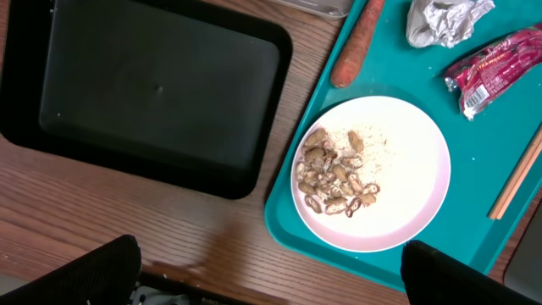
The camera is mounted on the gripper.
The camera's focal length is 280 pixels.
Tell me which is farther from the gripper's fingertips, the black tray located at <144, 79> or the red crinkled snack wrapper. The red crinkled snack wrapper
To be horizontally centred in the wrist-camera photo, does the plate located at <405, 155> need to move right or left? Left
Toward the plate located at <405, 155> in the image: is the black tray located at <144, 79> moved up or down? Down
